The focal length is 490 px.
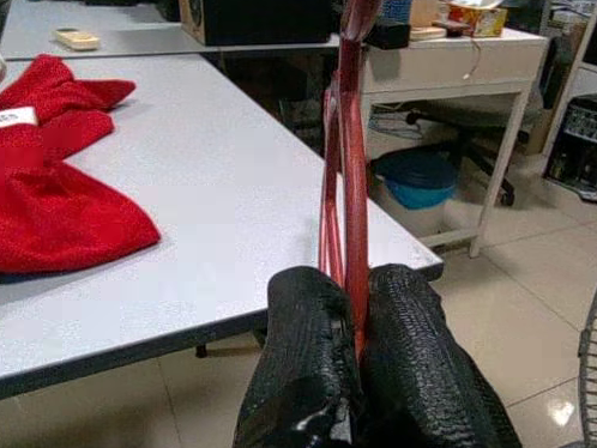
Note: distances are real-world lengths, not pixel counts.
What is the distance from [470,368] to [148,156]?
19.47 inches

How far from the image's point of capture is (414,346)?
0.221 ft

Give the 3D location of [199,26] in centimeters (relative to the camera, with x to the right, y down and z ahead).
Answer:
(-19.9, -39.3, 98.0)

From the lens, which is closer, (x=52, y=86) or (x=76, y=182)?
(x=76, y=182)

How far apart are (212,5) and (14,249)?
749 millimetres

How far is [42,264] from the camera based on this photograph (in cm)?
32.2

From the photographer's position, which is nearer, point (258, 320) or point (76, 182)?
point (258, 320)

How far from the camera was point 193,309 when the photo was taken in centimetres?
31.6

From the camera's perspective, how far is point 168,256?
1.192ft

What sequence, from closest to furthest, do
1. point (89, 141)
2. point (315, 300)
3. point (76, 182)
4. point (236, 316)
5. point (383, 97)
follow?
point (315, 300), point (236, 316), point (76, 182), point (89, 141), point (383, 97)

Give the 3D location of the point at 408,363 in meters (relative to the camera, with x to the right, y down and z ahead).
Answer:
(0.015, 0.019, 0.065)

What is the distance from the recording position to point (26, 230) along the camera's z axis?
334mm

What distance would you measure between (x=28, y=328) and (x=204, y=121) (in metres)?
0.39

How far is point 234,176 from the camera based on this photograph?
0.49m

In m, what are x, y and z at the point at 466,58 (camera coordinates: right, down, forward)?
(0.407, -0.402, 1.173)

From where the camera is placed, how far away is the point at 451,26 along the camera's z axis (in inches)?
46.57

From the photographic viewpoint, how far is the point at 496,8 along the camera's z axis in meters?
1.19

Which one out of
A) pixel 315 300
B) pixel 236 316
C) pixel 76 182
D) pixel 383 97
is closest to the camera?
pixel 315 300

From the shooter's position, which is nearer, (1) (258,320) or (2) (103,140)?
(1) (258,320)

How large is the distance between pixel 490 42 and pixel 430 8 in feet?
0.56

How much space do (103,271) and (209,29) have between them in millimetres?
729

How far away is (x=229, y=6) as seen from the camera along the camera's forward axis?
3.073ft

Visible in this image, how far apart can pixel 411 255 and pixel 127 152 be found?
32.5cm
